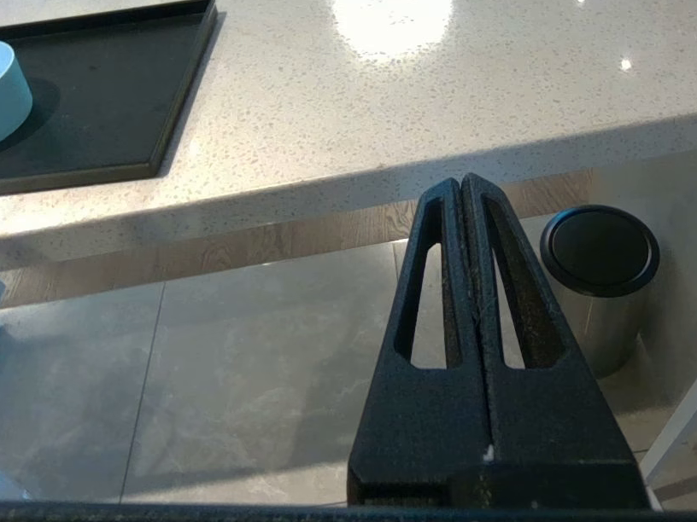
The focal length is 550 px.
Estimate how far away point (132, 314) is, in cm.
134.4
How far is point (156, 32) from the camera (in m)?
0.546
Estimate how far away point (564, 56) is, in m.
0.453
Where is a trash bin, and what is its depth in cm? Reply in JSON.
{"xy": [599, 246], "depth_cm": 96.9}
